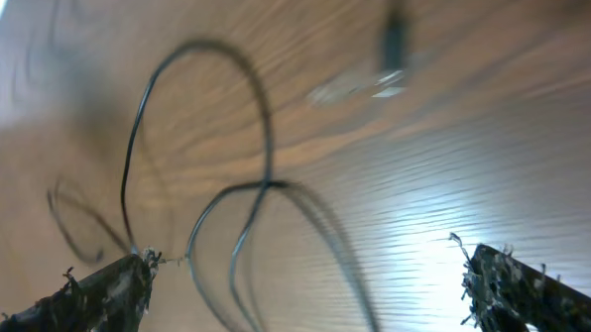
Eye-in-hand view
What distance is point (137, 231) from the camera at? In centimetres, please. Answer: 44.3
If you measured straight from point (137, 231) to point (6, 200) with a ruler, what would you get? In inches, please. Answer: 22.1
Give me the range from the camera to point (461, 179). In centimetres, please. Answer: 19.4
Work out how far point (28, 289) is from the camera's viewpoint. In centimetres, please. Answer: 90.6
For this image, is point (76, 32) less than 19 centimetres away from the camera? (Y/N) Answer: N
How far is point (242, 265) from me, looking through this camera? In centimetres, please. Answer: 33.7
